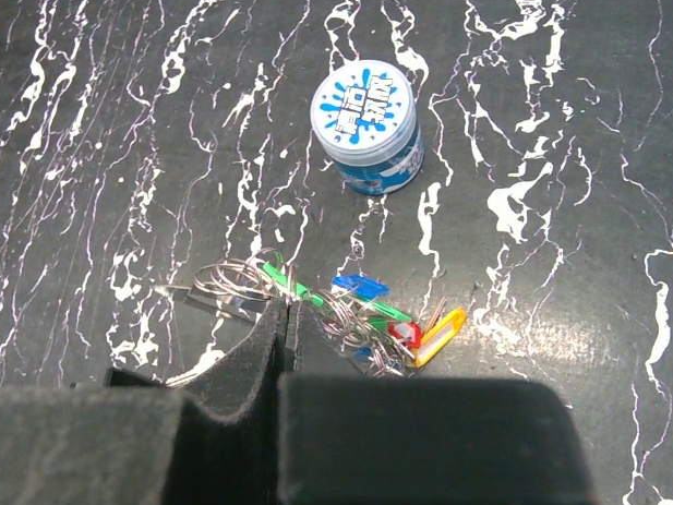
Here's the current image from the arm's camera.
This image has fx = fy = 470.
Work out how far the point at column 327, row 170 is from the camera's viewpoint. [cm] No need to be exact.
36 cm.
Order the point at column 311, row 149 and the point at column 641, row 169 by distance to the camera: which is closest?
The point at column 641, row 169.
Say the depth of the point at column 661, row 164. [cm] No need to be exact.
31 cm.
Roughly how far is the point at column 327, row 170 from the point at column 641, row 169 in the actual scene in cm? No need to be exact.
21 cm.
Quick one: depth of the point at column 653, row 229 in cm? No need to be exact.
30 cm.
